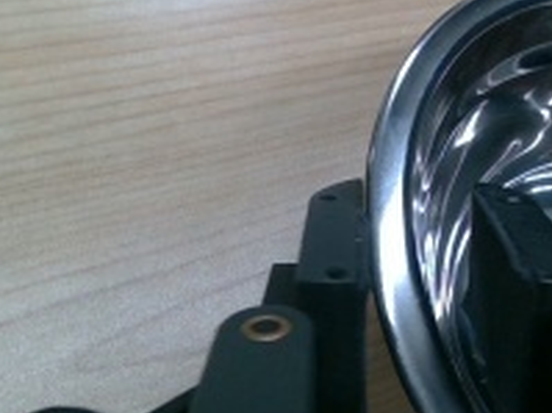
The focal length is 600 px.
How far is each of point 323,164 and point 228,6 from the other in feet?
0.180

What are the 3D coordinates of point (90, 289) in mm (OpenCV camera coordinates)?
(-36, 16, 126)

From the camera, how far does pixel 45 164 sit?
0.454ft

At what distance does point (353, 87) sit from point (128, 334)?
0.083m

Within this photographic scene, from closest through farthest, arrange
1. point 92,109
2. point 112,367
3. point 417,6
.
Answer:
1. point 112,367
2. point 92,109
3. point 417,6

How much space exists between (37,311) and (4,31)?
0.237ft

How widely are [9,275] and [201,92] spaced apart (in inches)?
2.34

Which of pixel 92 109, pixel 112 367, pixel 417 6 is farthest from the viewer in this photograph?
pixel 417 6

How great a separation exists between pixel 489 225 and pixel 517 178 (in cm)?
5.5

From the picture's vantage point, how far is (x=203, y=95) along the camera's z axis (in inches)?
5.99

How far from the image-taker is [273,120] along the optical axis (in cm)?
15.1

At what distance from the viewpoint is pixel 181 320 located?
12.5 cm

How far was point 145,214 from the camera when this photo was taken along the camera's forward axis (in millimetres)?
135

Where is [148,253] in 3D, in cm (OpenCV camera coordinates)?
(-2.6, 1.0, 13.1)

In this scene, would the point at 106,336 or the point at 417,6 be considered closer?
the point at 106,336

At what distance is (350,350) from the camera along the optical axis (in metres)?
0.075

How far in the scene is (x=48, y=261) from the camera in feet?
0.420

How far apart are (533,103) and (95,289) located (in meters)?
0.103

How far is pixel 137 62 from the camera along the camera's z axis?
6.09 inches

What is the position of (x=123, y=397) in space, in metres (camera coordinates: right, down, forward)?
(-0.028, 0.035, 0.117)

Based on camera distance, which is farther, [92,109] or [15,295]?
[92,109]

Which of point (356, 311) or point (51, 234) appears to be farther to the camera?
point (51, 234)

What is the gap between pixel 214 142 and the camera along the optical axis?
146 mm
